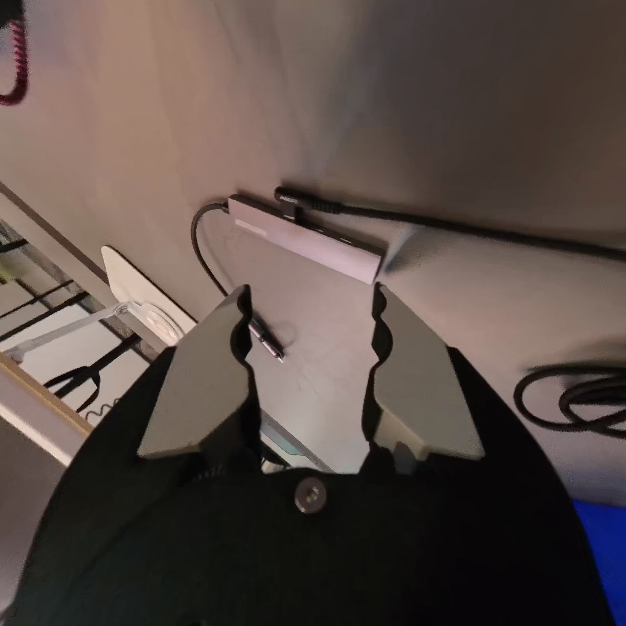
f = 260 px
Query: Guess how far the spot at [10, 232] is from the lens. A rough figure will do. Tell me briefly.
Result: The range from the camera to the spot at [10, 232] is 349 cm.
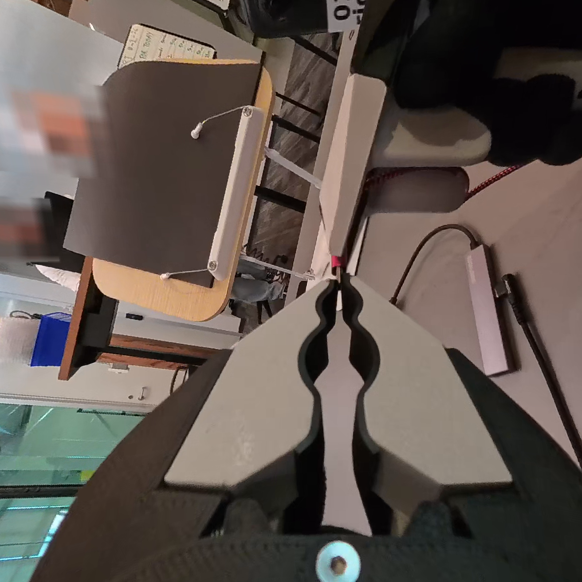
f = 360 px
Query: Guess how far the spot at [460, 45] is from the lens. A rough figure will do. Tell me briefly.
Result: The range from the camera to the spot at [460, 45] is 13 cm.
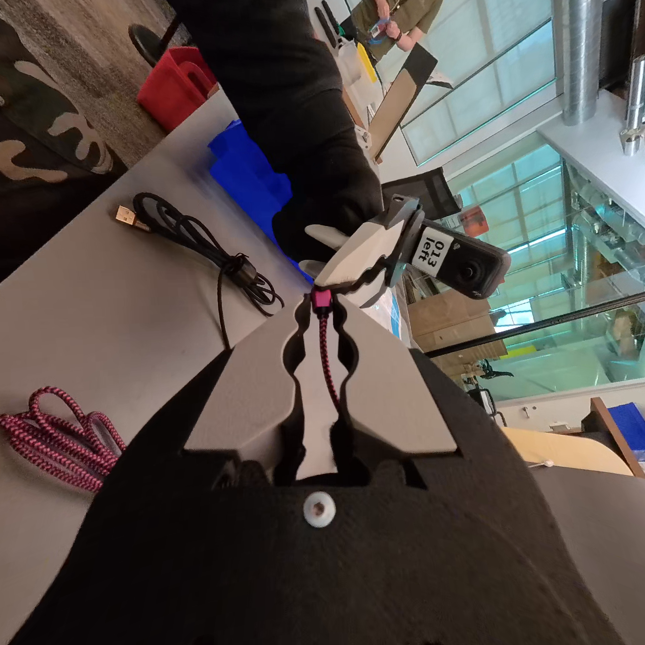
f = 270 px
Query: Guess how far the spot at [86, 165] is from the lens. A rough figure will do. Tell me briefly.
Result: The range from the camera to the spot at [86, 165] is 25 cm.
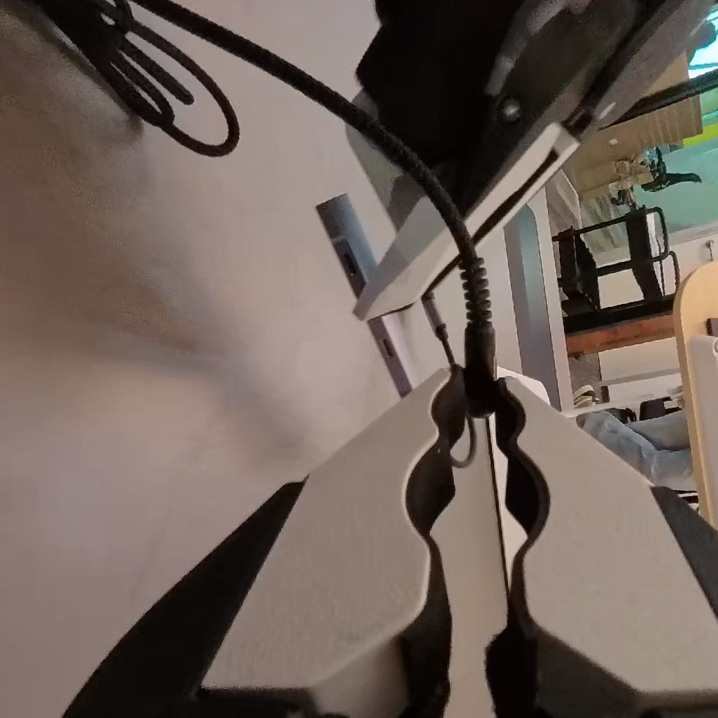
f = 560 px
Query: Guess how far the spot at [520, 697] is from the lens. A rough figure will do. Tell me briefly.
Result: The range from the camera to the spot at [520, 697] is 32 cm.
